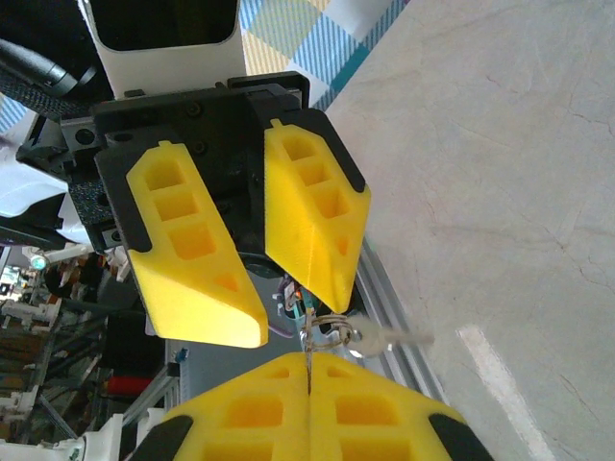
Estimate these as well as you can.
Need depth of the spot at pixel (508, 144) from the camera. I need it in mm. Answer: 354 mm.
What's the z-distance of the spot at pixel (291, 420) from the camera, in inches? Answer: 2.4 in.
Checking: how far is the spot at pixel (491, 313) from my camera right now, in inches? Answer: 12.6 in.
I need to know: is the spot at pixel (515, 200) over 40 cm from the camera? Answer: No.
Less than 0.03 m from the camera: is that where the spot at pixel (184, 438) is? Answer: No.
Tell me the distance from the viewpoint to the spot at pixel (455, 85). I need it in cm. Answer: 42.8 cm.
